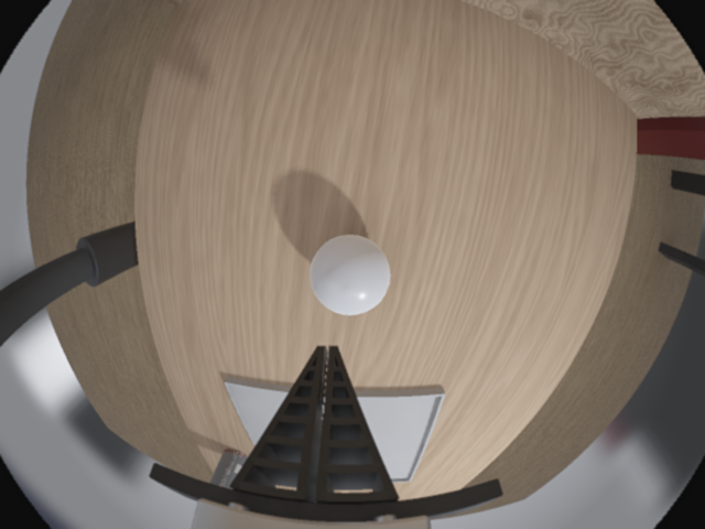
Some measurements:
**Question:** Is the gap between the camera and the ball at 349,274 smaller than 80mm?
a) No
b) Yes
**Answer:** a

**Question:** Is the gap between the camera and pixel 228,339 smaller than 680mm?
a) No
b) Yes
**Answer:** b

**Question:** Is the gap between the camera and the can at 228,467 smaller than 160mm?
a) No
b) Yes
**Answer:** a

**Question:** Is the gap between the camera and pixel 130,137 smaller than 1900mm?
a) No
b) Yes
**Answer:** b

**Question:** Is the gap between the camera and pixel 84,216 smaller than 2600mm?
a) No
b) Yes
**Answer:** b

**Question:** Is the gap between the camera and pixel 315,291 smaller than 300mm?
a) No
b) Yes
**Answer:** b

